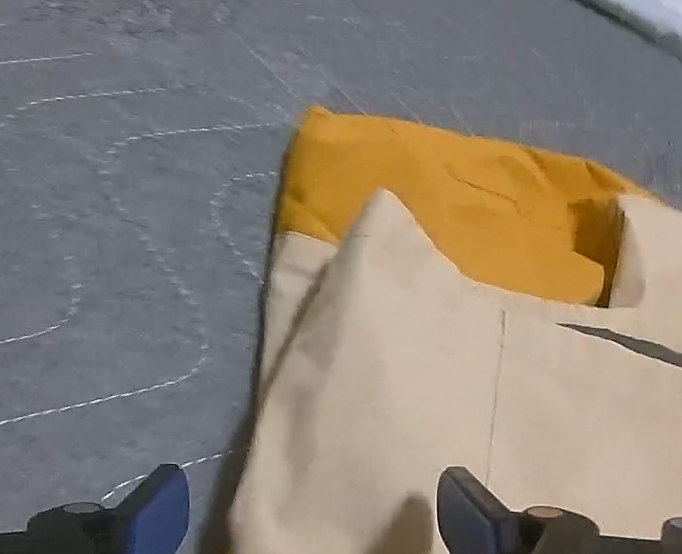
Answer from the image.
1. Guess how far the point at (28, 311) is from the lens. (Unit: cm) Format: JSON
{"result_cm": 23.0}
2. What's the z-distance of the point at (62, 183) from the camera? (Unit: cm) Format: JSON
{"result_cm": 26.6}
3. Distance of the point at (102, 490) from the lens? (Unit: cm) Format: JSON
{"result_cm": 20.6}
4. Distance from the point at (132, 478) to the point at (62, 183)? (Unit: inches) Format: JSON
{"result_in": 5.3}
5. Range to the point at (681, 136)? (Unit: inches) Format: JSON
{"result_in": 21.8}
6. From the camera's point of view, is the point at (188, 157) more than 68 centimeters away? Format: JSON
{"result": false}
